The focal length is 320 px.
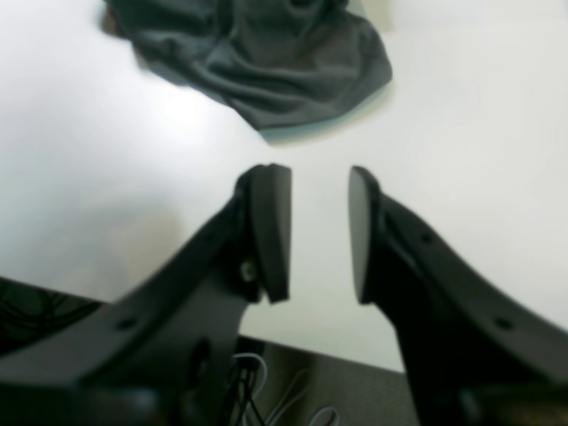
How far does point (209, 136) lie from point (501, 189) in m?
0.24

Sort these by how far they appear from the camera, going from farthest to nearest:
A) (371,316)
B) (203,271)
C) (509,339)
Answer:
(371,316) > (203,271) > (509,339)

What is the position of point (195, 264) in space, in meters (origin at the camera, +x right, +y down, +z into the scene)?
(-0.020, 0.012, 0.077)

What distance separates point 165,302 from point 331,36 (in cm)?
29.1

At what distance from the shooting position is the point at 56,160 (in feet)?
0.84

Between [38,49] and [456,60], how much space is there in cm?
37.8

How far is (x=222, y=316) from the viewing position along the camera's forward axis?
0.08 metres

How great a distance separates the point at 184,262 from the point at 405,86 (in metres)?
0.28

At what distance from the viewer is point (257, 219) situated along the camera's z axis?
3.54 inches

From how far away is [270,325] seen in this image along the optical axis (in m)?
0.21

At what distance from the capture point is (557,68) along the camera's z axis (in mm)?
295

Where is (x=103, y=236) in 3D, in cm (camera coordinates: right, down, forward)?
(-12.1, 1.6, 23.2)

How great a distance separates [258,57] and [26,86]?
7.46 inches

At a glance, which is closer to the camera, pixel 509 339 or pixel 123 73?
pixel 509 339

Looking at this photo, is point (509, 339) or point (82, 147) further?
point (82, 147)

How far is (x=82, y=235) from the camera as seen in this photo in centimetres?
23.3

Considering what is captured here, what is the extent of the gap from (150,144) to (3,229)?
0.11m

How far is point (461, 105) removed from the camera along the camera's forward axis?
0.909ft

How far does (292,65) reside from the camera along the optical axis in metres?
0.27

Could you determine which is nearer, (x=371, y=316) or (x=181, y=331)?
(x=181, y=331)

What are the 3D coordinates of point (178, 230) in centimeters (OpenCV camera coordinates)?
(-7.2, 1.2, 23.4)

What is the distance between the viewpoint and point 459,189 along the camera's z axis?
0.802 ft

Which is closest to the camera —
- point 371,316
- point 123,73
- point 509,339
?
point 509,339
